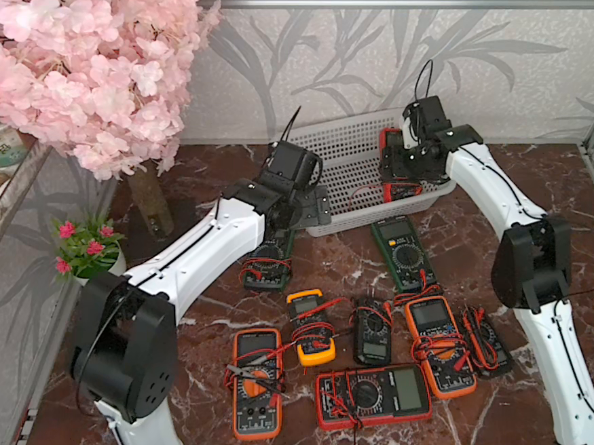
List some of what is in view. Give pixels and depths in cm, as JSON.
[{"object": "small yellow multimeter", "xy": [318, 347], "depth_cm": 85.8}, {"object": "patterned round tin", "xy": [7, 148], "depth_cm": 73.7}, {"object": "pink cherry blossom tree", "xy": [77, 21], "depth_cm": 53.3}]
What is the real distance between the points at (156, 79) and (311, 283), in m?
0.534
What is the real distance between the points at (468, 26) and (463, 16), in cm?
2.5
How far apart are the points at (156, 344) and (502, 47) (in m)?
0.923
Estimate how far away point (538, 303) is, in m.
0.685
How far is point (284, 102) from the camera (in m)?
1.185
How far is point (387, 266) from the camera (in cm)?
99.7
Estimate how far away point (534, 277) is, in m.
0.681
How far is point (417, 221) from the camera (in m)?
1.087
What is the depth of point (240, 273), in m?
0.970
